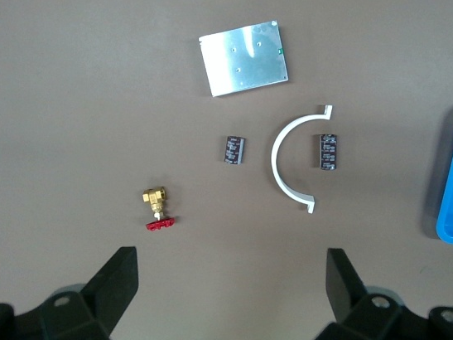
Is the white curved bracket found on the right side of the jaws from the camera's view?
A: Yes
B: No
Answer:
A: Yes
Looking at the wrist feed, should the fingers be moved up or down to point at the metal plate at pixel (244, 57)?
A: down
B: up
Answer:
B: up
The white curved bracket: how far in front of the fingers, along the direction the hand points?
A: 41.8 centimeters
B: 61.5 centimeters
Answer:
A: 41.8 centimeters
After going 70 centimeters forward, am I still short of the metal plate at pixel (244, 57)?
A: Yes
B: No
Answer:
B: No
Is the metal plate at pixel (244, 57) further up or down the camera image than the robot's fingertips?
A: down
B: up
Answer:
B: up
